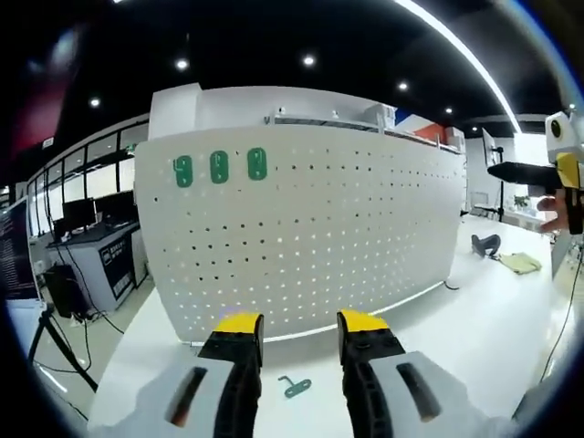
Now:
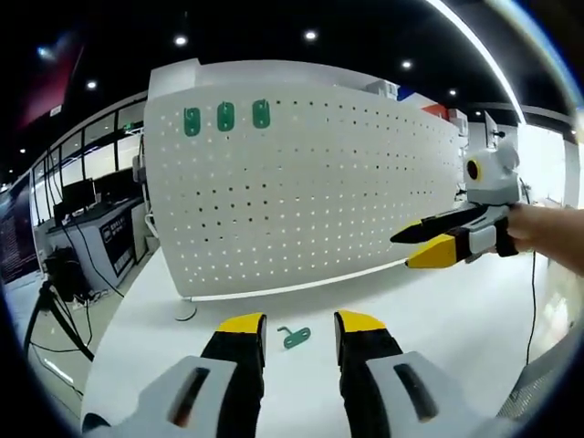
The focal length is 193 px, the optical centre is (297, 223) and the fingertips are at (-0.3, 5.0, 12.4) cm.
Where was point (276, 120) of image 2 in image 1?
[274, 171]
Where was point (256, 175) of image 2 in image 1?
[254, 231]
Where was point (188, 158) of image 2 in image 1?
[181, 211]
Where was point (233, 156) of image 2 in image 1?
[228, 210]
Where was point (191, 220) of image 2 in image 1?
[188, 273]
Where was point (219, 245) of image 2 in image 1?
[217, 297]
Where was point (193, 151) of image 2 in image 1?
[187, 203]
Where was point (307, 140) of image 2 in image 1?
[306, 191]
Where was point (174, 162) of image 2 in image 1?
[167, 215]
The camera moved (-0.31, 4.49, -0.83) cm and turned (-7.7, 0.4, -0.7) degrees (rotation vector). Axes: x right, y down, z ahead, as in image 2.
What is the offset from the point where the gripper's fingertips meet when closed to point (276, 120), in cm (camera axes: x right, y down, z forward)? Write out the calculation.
Match in image 1: (274, 171)
Lens distortion: too large to triangulate
Depth ~ 25.7 cm
Right of the camera ~ -3.0 cm
Down from the camera ~ -15.2 cm
Offset = (right, down, depth) - fingertips = (-3.0, -15.2, 25.7) - (-0.3, 5.0, 12.4) = (-2.7, -20.2, 13.3) cm
Between the fingers? no
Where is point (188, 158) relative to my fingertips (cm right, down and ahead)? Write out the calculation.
Match in image 1: (181, 211)
Lens distortion: too large to triangulate
Depth ~ 24.1 cm
Right of the camera ~ -16.0 cm
Down from the camera ~ -9.6 cm
Offset = (right, down, depth) - fingertips = (-16.0, -9.6, 24.1) - (-0.3, 5.0, 12.4) = (-15.7, -14.6, 11.7) cm
Between the fingers? no
